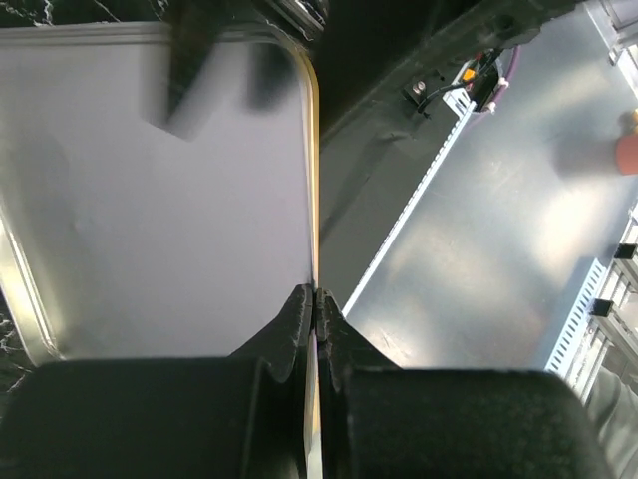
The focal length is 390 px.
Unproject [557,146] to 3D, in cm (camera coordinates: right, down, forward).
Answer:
(34.7, -14.2, 56.3)

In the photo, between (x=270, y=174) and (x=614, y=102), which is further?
(x=614, y=102)

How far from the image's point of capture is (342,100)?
0.397ft

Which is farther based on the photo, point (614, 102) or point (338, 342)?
point (614, 102)

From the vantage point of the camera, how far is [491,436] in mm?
31

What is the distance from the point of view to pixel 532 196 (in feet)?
1.778

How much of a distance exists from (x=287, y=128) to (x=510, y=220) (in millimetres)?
483

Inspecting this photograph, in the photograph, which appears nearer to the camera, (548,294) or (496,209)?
(496,209)

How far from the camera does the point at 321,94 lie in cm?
12.6

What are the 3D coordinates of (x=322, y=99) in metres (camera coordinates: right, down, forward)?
(0.001, -0.047, 0.126)

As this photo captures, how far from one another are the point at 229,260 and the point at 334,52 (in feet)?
0.264

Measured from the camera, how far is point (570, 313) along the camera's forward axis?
22.76 inches

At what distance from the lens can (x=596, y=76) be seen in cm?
59.9

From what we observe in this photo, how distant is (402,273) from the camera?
0.449 m

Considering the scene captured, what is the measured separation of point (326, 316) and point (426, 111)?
40.5 centimetres

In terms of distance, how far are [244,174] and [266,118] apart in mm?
20

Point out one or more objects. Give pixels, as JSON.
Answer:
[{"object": "lid", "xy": [179, 231]}]

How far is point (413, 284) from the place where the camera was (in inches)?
17.97
